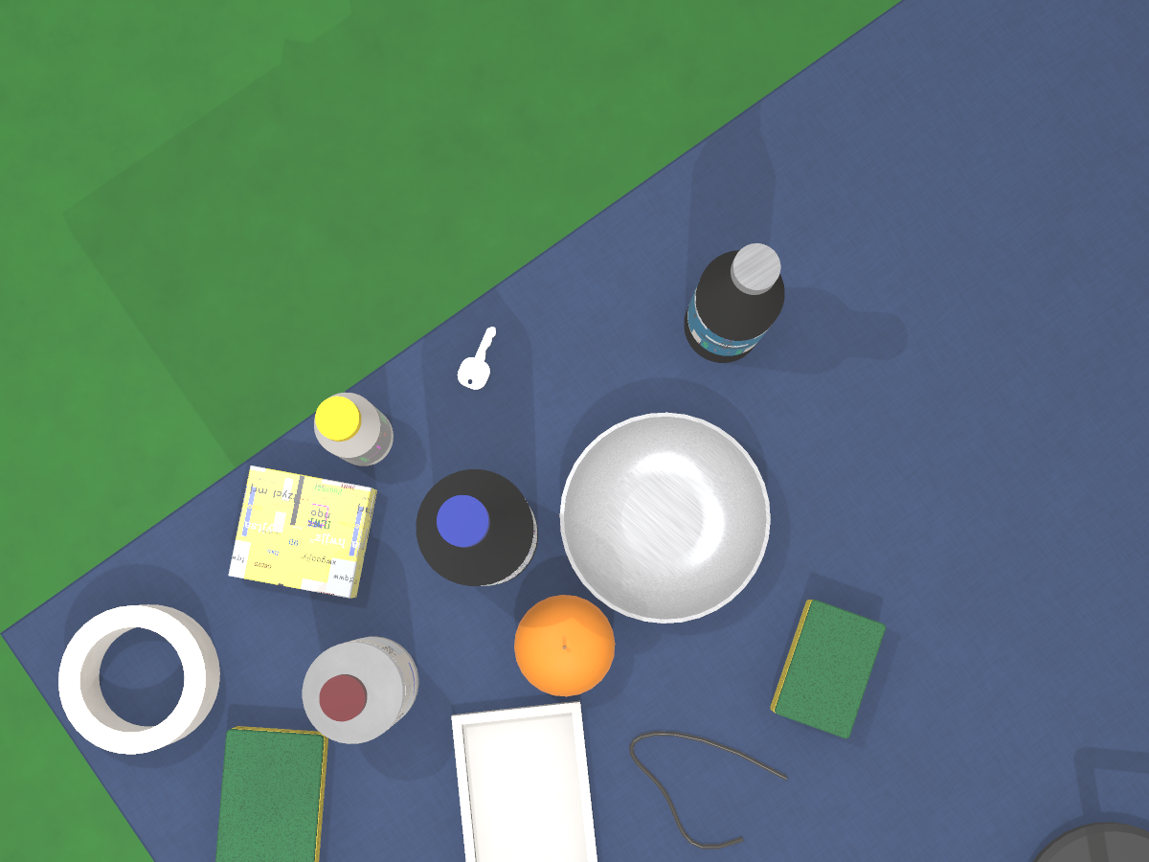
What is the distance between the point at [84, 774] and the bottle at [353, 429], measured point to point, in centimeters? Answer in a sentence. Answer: They're about 116 centimetres apart.
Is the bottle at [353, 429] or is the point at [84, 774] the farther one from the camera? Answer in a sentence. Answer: The more distant is the point at [84, 774].
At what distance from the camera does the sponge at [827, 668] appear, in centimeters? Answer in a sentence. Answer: Its depth is about 119 centimetres.
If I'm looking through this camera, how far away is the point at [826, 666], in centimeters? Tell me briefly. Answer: 119 centimetres, roughly.
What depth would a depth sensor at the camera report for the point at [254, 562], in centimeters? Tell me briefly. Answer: 119 centimetres, roughly.
